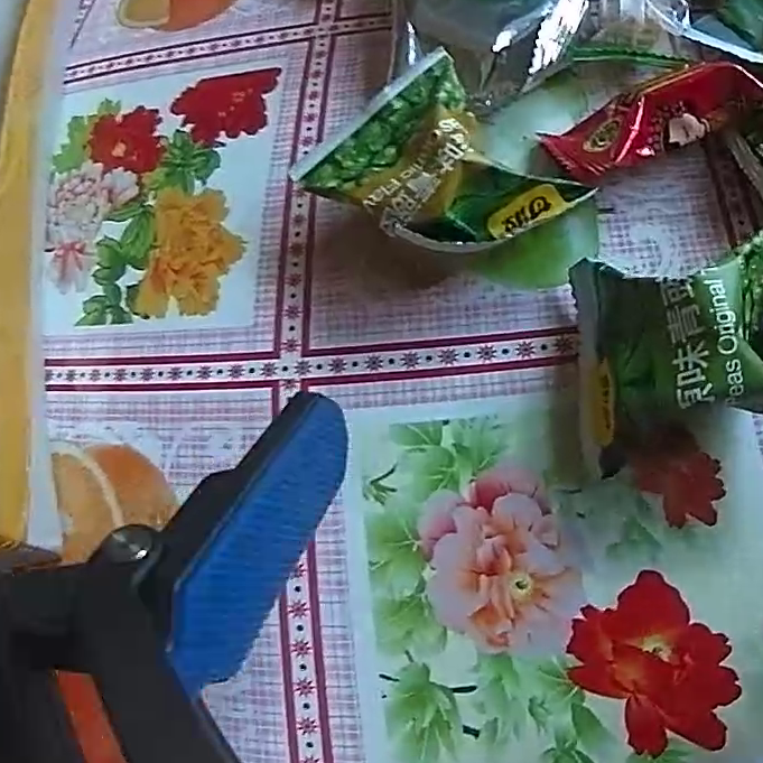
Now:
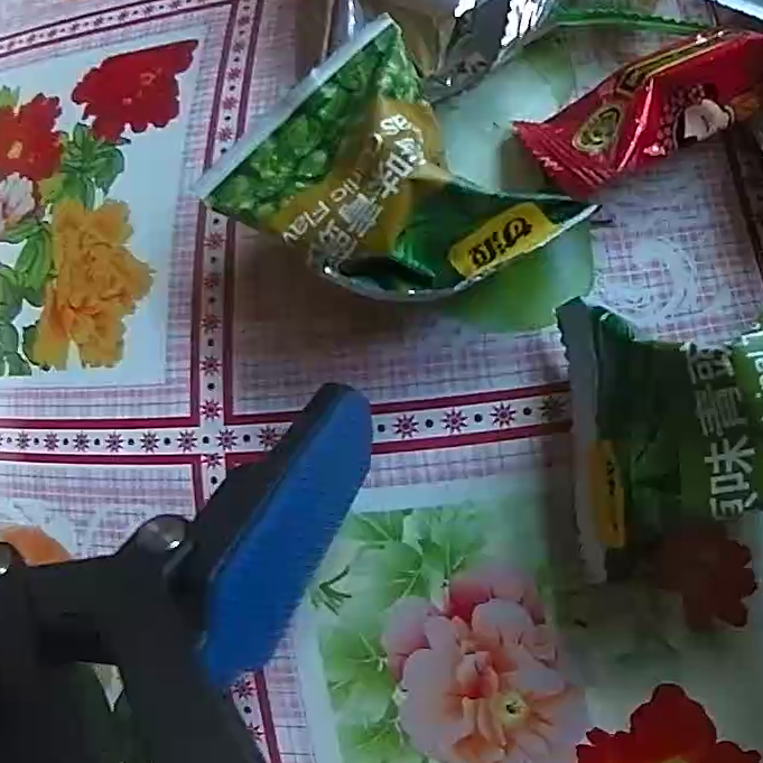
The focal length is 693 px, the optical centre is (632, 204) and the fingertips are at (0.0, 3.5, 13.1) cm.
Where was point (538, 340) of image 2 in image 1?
[554, 295]
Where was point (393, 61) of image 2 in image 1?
[448, 81]
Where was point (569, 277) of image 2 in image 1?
[579, 249]
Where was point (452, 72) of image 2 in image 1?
[491, 94]
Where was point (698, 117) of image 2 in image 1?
[680, 127]
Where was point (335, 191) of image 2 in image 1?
[404, 171]
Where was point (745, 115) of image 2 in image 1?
[718, 127]
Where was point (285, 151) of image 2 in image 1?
[362, 147]
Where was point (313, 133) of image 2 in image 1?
[384, 134]
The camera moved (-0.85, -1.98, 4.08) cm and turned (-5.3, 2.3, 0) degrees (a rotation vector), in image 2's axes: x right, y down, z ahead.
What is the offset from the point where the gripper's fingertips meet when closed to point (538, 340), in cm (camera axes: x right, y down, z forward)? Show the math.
Match in image 1: (554, 295)
Lens distortion: small
Corrected for the turn = (554, 295) rotated by (5.3, -2.3, 0) degrees = (526, 231)
Parallax in y = 231 − 340 = -109 px
Pixels from centre = 231 − 204 = 27 px
Depth = (focal length × move down − pixels from centre × move ahead) / parallax = (693 × (-1.98) − 27 × 4.08) / (-109) = (-1372.14 − 110.16) / (-109) = -1482.3 / (-109) = 13.6 cm
Right of the camera = (x − centre x) × depth / focal length = (538 − 632) × 13.6 / 693 = -1.8 cm
Down from the camera = (y − centre y) × depth / focal length = (340 − 204) × 13.6 / 693 = 2.7 cm
Offset = (right, down, depth) − fingertips = (-1.8, 2.7, 13.6) − (0.0, 3.5, 13.1) = (-1.8, -0.8, 0.5) cm
Would the fingertips close on that exact spot? maybe
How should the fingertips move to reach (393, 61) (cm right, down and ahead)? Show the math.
Match in image 1: (448, 81)
Lens distortion: significant, but it mostly cancels in the depth
Corrected for the turn = (448, 81) rotated by (5.3, -2.3, 0) degrees = (414, 12)
Parallax in y = 12 − 61 = -49 px
Pixels from centre = 12 − 204 = -192 px
Depth = (focal length × move down − pixels from centre × move ahead) / parallax = (693 × (-1.98) − (-192) × 4.08) / (-49) = (-1372.14 − (-783.36)) / (-49) = -588.78 / (-49) = 12.0 cm
Right of the camera ≈ -4.4 cm
Down from the camera ≈ -2.6 cm
Offset = (right, down, depth) − fingertips = (-4.4, -2.6, 12.0) − (0.0, 3.5, 13.1) = (-4.4, -6.1, -1.1) cm
Would the fingertips close on that exact spot? no
